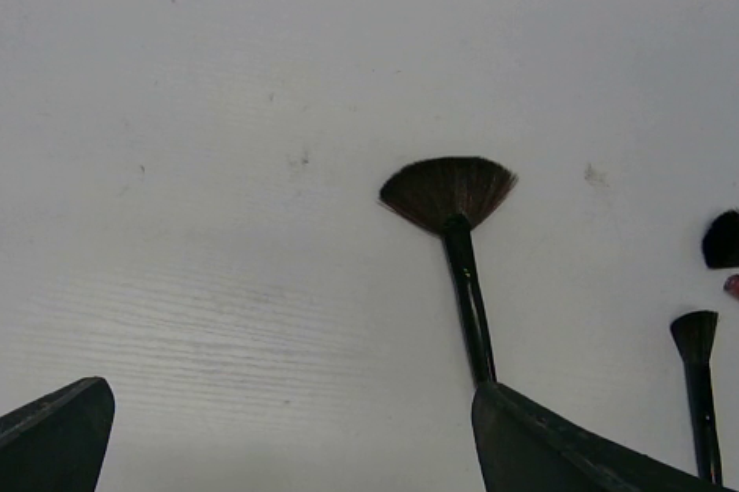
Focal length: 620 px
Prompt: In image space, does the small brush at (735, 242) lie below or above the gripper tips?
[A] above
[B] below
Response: [A]

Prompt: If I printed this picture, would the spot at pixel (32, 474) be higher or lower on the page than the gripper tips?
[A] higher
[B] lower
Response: [B]

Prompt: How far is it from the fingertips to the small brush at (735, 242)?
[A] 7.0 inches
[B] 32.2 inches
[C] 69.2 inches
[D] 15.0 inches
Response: [D]

